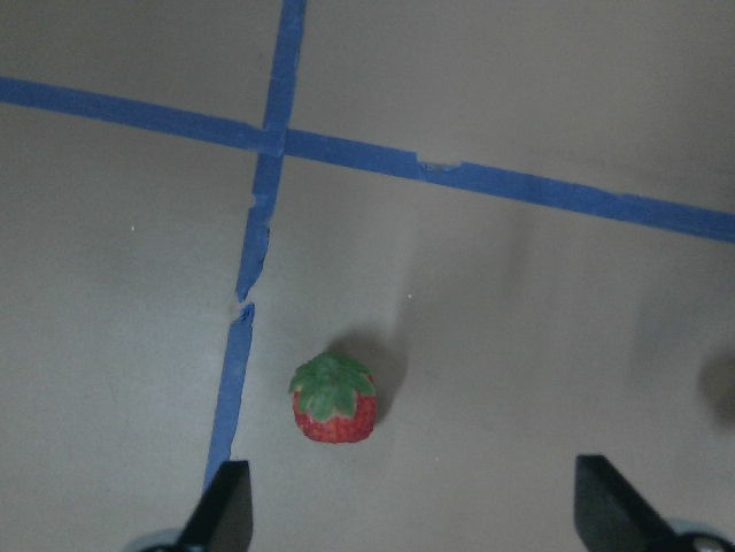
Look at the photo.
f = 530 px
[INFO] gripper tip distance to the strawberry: 4.0 cm
